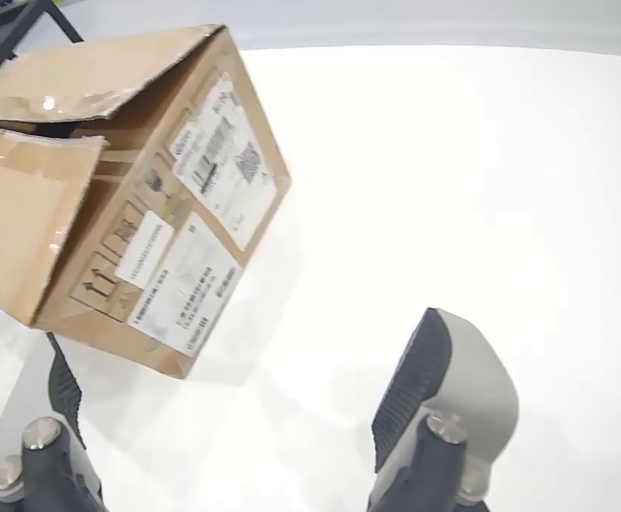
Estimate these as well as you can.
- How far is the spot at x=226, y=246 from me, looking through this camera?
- 33.5 centimeters.
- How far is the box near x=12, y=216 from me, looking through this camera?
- 21.9 centimeters.
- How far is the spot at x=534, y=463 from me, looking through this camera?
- 22.8 centimeters.
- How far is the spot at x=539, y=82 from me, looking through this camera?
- 36.2 centimeters.
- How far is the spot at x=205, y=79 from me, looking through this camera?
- 26.6 centimeters.
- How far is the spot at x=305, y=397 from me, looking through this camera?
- 28.1 centimeters.
